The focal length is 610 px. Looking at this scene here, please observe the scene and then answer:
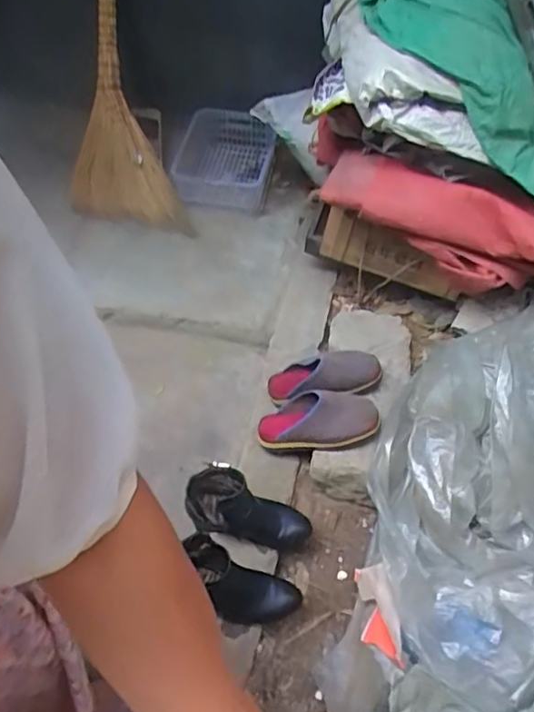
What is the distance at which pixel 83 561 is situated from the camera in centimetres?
33.9

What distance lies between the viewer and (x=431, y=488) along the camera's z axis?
114.6 centimetres

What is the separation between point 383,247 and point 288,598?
754 millimetres

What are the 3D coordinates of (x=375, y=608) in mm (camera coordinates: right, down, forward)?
(200, 462, 1106)

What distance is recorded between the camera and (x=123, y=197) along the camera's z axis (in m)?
1.74

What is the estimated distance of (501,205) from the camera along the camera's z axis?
1.16 meters

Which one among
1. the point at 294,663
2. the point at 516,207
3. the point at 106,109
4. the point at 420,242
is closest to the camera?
the point at 294,663

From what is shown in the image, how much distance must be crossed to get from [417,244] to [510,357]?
1.009 ft

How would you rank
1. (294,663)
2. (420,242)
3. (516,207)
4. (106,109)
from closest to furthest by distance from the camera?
1. (294,663)
2. (516,207)
3. (420,242)
4. (106,109)

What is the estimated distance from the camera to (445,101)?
3.671 ft

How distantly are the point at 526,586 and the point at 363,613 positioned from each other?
31.3 centimetres

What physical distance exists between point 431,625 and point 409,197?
856mm

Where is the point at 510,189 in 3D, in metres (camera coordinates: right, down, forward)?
(0.486, -0.332, 1.205)

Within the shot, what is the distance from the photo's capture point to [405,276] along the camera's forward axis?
1425mm

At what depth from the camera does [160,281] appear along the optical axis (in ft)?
5.43

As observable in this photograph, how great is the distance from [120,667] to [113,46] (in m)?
1.62

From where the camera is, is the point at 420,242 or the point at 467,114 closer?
the point at 467,114

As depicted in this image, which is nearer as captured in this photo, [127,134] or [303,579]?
[303,579]

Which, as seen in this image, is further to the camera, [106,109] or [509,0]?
[106,109]

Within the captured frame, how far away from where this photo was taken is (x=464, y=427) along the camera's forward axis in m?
1.16

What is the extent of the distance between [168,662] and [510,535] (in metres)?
0.98

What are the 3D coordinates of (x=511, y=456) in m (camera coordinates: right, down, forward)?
(0.482, 0.198, 1.180)

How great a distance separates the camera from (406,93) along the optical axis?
1.11 meters
